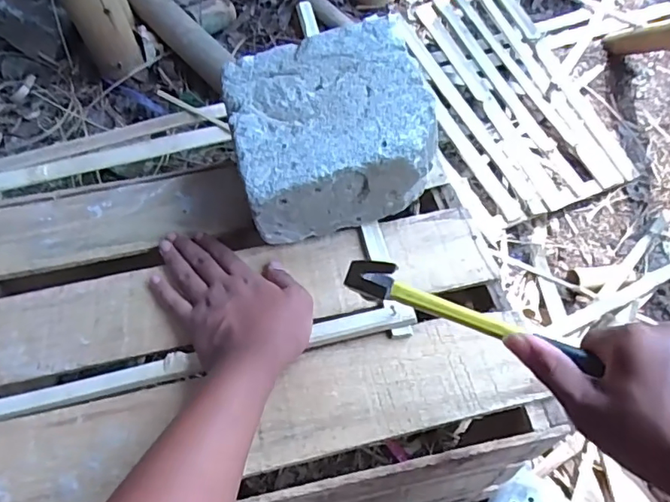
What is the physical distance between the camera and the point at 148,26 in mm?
1062

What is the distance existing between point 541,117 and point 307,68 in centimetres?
64.6

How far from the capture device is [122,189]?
59.0 centimetres

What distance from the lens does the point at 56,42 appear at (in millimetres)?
1083

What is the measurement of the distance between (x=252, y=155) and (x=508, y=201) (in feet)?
1.889

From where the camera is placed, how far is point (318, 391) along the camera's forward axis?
1.518 feet

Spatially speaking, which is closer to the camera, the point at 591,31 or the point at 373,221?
the point at 373,221

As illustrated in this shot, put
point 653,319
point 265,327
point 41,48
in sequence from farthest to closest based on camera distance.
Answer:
point 41,48 > point 653,319 > point 265,327

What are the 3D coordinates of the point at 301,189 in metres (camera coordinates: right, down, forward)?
(-0.030, -0.054, 0.473)

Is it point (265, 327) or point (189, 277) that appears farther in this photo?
point (189, 277)

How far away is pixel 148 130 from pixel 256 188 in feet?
1.761

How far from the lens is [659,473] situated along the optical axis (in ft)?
0.917

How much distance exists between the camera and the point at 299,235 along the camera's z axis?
0.530m

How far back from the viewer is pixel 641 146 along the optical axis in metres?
1.025

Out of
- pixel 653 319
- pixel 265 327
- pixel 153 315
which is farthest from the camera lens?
pixel 653 319

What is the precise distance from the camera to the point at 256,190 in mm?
472

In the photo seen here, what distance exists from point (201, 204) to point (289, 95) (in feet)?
0.496

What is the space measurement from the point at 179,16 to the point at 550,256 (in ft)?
2.706

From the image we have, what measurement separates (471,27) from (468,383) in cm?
84.4

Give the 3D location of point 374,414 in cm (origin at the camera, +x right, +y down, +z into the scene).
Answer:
(3.3, 13.6, 44.8)

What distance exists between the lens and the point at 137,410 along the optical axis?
1.511 ft

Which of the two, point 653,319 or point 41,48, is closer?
point 653,319

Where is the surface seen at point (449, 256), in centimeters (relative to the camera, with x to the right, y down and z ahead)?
(11.3, 0.6, 53.0)
